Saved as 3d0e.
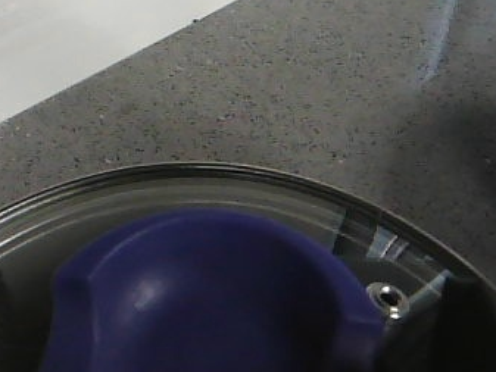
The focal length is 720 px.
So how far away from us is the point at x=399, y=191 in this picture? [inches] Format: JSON {"answer_in": 15.9}
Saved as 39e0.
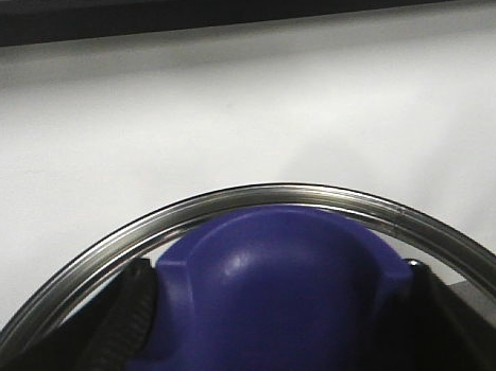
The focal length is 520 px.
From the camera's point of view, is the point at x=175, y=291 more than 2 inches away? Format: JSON {"answer": true}
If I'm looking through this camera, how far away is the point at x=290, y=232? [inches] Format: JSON {"answer_in": 4.7}
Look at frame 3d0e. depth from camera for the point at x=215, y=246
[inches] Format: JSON {"answer_in": 4.9}
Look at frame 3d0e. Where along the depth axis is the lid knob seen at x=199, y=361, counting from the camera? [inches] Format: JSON {"answer_in": 4.6}
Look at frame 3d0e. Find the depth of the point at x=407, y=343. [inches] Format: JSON {"answer_in": 4.4}
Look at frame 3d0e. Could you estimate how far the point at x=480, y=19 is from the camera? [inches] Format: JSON {"answer_in": 20.5}
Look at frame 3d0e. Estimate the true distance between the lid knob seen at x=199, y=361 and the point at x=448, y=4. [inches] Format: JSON {"answer_in": 18.4}
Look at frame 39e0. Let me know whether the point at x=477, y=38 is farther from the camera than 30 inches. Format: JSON {"answer": false}
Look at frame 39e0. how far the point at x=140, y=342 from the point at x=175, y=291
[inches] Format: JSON {"answer_in": 0.4}
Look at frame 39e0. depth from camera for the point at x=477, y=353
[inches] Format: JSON {"answer_in": 3.3}
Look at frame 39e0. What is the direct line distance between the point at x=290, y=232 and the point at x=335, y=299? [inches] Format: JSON {"answer_in": 0.7}
